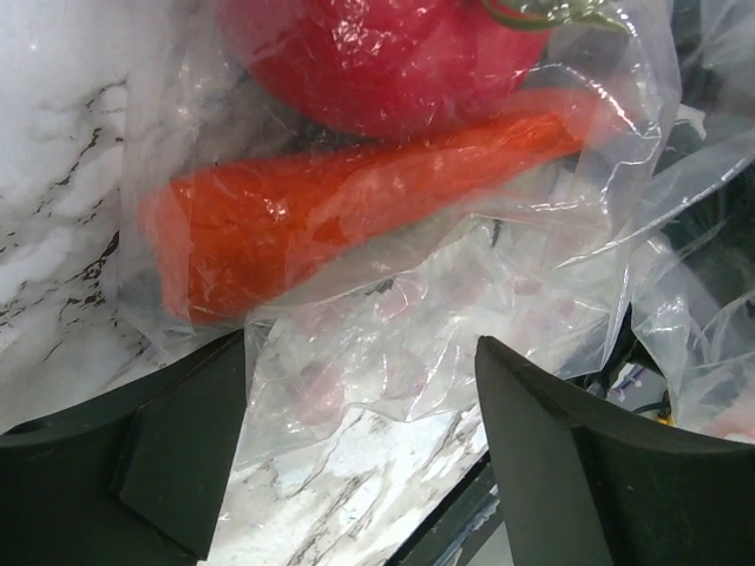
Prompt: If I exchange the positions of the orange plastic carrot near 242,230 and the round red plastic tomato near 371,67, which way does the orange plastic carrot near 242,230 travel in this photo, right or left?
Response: right

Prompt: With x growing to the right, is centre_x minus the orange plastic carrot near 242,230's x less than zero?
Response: no

